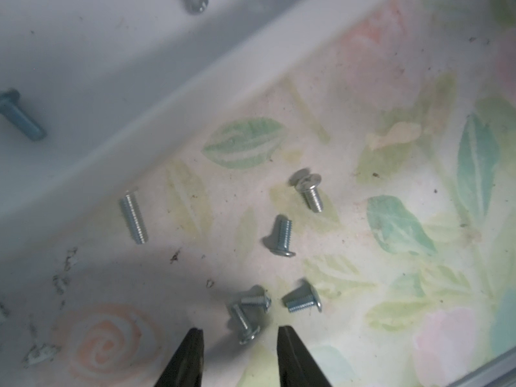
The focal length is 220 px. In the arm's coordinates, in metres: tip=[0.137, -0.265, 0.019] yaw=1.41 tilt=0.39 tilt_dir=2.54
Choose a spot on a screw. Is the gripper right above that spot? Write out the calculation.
Screw: pixel (309, 182)
Spot straight below the gripper: (238, 314)
Offset right in the picture ≈ 0.034 m
Offset up in the picture ≈ 0.059 m
Picture right, in the arm's axes = (cos(yaw), sin(yaw)) = (cos(1.41), sin(1.41)) = (0.160, 0.987)
Picture up, in the arm's axes = (-sin(yaw), cos(yaw)) = (-0.987, 0.160)
Move = offset right × picture right + offset up × picture up = 0.034 × (0.160, 0.987) + 0.059 × (-0.987, 0.160) = (-0.053, 0.043) m
Goal = tip + move = (0.137, -0.265) + (-0.053, 0.043) = (0.084, -0.222) m
Distance to move = √((-0.053)² + 0.043²) = 0.068 m
Lined up (within 0.02 m)? 0.068 ≥ 0.02, so no
